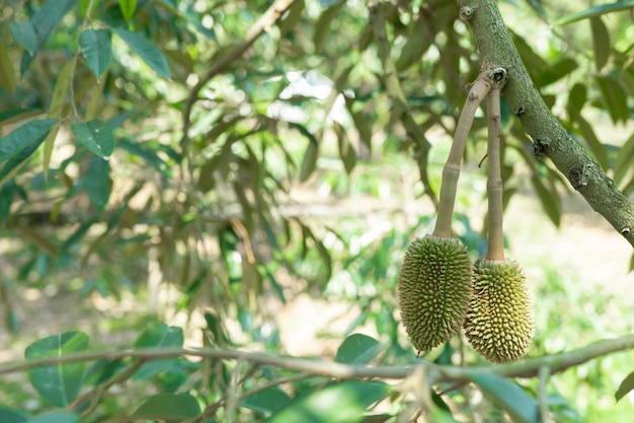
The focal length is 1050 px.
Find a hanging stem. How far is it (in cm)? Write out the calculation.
Location: (494, 169)
Opposite edges: (494, 70), (494, 259)
Span in the image = 259 - 70 = 189 px
Real span ~ 21.9 cm
Distance from the camera = focal length * real span / span in the image = 1050 * 21.9 / 189 = 121.7 cm
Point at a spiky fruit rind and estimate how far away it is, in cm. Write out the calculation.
Location: (433, 290)
Opposite edges: (426, 350), (441, 237)
Span in the image = sqrt((441 - 426)**2 + (350 - 237)**2) = 114 px
Real span ~ 14.1 cm
Distance from the camera = focal length * real span / span in the image = 1050 * 14.1 / 114 = 129.9 cm
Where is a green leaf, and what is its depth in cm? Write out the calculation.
Location: (60, 373)
Opposite edges: (54, 405), (62, 334)
Span in the image = sqrt((62 - 54)**2 + (405 - 334)**2) = 71 px
Real span ~ 7.7 cm
Distance from the camera = focal length * real span / span in the image = 1050 * 7.7 / 71 = 113.9 cm
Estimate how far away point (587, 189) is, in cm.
119.4
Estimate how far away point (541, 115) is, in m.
1.22
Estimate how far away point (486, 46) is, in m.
1.24
